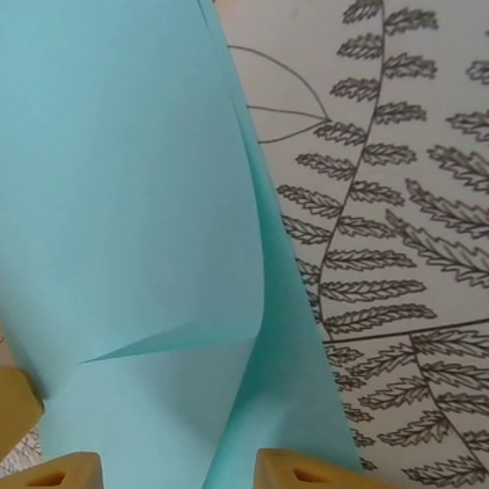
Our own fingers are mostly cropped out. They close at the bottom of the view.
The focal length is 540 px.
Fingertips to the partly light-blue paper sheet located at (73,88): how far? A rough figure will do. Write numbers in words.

Eight centimetres

